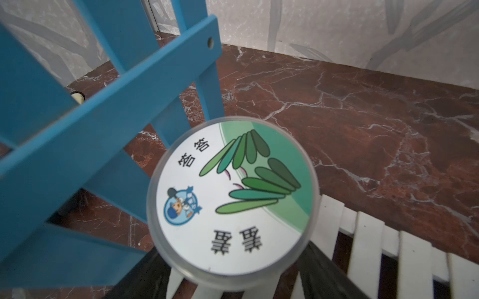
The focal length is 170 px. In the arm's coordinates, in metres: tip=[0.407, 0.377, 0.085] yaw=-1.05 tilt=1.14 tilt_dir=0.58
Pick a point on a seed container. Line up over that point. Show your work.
Seed container: pixel (232, 201)
Where the gripper would land: (235, 246)
Error right in the picture ≈ 0.002 m
Error up in the picture ≈ 0.010 m
Picture right, in the arm's axes = (cos(yaw), sin(yaw)) = (cos(-1.05), sin(-1.05)) = (0.498, -0.867)
Picture up, in the arm's axes = (-sin(yaw), cos(yaw)) = (0.867, 0.498)
Move = error right × picture right + error up × picture up = 0.002 × (0.498, -0.867) + 0.010 × (0.867, 0.498) = (0.010, 0.003) m
Target = tip + move = (0.407, 0.377) + (0.010, 0.003) = (0.417, 0.380) m
Length of the move = √(0.010² + 0.003²) = 0.010 m
Lined up to begin with (within 0.02 m)? 0.010 < 0.02, so yes
